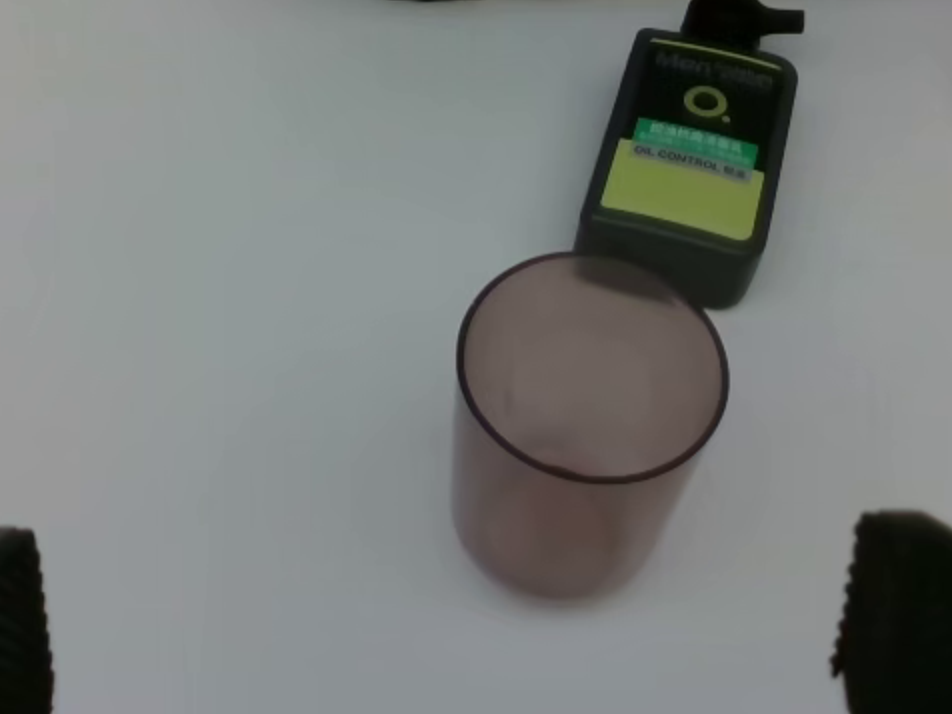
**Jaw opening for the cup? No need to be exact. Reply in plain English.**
0.06 m, roughly.

